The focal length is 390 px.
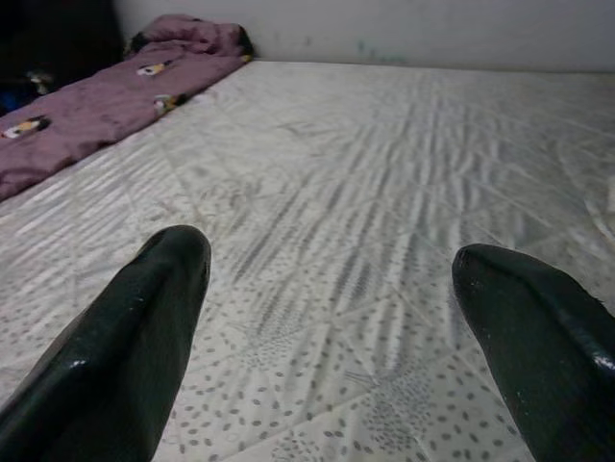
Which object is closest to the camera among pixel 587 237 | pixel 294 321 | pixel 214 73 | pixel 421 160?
pixel 294 321

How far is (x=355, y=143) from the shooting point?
0.830 metres

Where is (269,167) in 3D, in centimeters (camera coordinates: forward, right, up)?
(76.9, -7.7, 12.2)

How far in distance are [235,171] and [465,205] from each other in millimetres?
427

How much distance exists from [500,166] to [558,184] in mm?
102

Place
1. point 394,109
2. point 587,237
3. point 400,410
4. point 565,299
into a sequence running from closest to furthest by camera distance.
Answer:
1. point 565,299
2. point 400,410
3. point 587,237
4. point 394,109

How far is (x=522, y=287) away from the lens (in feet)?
0.243

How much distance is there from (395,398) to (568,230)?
39.3cm

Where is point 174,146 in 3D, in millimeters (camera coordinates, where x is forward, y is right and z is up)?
(876, -302, 186)

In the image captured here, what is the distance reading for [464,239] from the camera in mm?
571

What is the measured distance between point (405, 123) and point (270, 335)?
634 mm

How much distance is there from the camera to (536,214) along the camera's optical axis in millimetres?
611

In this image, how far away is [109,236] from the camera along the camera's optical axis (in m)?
0.629

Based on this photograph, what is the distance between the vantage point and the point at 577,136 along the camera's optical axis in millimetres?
806

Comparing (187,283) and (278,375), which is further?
(278,375)

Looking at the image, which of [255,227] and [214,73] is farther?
[214,73]

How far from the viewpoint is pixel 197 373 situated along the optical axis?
42.0 cm

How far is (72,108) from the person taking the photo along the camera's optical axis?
3.460ft

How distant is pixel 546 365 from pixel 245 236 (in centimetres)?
55.4

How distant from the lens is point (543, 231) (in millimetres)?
577

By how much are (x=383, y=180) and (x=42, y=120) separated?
88.7cm

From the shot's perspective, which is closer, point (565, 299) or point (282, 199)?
point (565, 299)

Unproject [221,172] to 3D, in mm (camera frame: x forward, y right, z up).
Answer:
(768, -172, 112)
